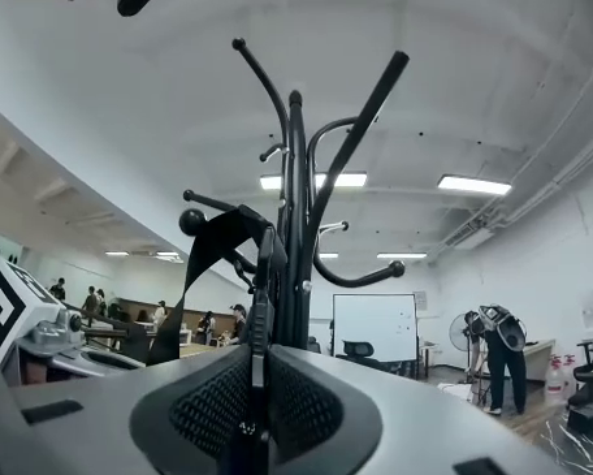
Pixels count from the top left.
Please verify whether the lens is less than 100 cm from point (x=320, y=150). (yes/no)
no
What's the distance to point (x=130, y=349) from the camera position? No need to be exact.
about 1.17 m
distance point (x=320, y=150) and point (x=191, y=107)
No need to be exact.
about 1.85 m
